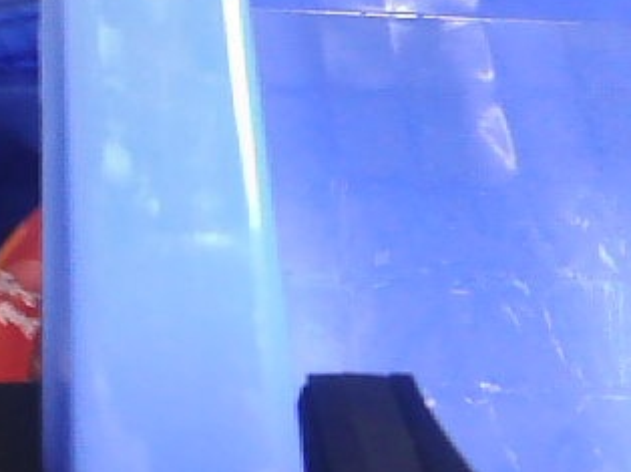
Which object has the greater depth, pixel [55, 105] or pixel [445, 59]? pixel [445, 59]
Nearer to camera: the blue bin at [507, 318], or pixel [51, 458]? pixel [51, 458]
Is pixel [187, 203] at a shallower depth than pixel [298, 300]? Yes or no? yes
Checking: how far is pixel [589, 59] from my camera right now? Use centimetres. 34.7 cm
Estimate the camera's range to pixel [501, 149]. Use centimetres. 32.7 cm
